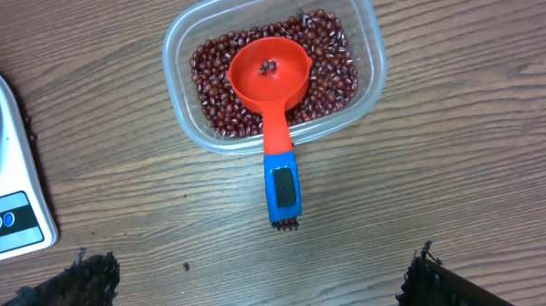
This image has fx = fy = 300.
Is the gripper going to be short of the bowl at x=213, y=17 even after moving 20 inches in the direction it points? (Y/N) N
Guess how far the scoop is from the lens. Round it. around 10 inches
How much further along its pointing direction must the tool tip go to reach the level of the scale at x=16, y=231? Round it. around 7 inches
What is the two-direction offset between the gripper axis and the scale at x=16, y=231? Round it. 10 inches left, 5 inches down
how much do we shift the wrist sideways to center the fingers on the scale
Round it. 10 inches left
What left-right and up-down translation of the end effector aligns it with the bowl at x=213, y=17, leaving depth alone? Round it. 2 inches left, 3 inches up
